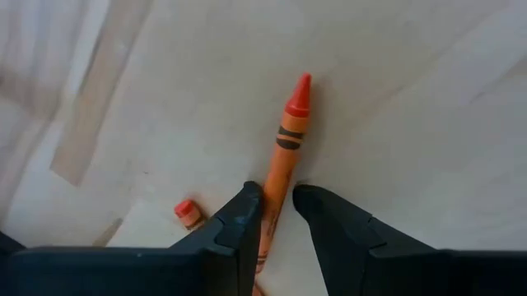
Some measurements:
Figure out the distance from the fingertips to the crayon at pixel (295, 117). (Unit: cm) 4.1 centimetres.
